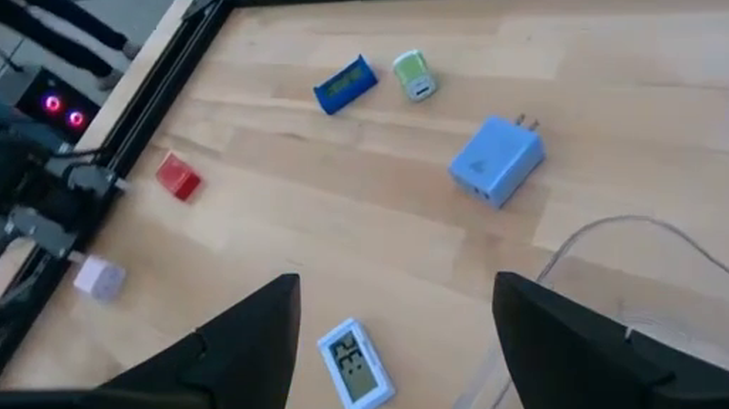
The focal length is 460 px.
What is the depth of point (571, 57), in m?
0.371
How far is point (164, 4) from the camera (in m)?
3.073
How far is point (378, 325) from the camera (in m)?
0.349
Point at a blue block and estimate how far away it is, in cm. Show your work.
Position in the image: (500, 155)
Edges: (470, 193), (523, 128)
Apparent size = √((523 − 470)² + (193 − 128)²) = 84 px
Actual size ≈ 5.9 cm
Distance = focal length × actual size ÷ apparent size = 460 × 5.9 ÷ 84 = 32.3 cm
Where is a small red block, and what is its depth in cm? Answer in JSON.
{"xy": [179, 179], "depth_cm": 53.3}
